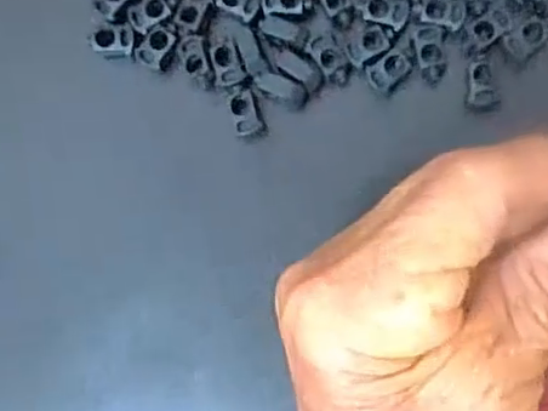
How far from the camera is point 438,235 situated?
0.477ft

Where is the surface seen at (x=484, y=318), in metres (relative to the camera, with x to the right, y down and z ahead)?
(0.046, 0.025, 0.156)

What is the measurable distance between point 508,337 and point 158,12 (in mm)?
147

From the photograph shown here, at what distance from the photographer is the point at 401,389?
144 mm

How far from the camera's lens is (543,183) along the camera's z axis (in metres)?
0.156

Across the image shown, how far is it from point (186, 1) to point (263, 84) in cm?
3.8

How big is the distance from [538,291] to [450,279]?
2.9cm

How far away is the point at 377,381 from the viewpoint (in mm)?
142

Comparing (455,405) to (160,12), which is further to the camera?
(160,12)

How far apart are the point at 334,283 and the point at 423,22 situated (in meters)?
0.107

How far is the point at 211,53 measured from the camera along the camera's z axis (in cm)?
22.7

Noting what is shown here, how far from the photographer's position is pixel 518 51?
0.212 meters

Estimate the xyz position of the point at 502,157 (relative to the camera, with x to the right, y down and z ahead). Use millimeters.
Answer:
(50, -11, 155)

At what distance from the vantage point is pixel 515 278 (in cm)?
16.2

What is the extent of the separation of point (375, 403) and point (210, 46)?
128 millimetres

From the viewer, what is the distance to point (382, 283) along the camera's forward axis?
0.467ft

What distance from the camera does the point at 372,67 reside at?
21.7cm

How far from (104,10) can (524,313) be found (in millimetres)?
158

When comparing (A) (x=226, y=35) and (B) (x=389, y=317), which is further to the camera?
(A) (x=226, y=35)

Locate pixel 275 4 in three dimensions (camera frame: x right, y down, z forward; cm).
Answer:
(0.1, -6.2, 22.5)

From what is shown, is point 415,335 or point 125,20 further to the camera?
point 125,20
